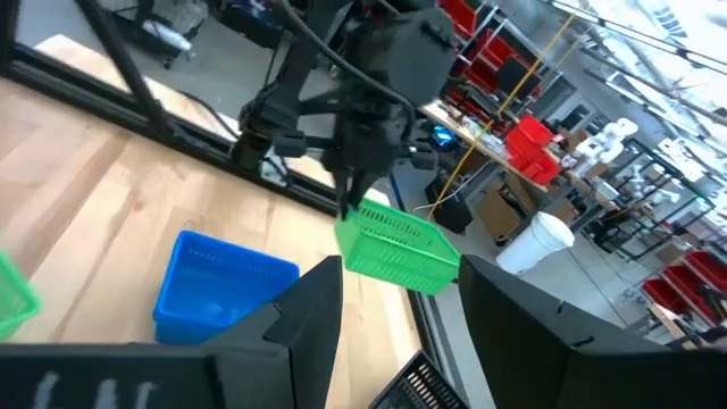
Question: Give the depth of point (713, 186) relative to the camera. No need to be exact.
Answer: 398cm

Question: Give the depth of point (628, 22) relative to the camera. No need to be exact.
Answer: 378cm

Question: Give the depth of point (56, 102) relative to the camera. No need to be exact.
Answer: 53cm

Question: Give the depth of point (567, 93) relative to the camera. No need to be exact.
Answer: 449cm

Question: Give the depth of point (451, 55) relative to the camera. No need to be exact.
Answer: 30cm

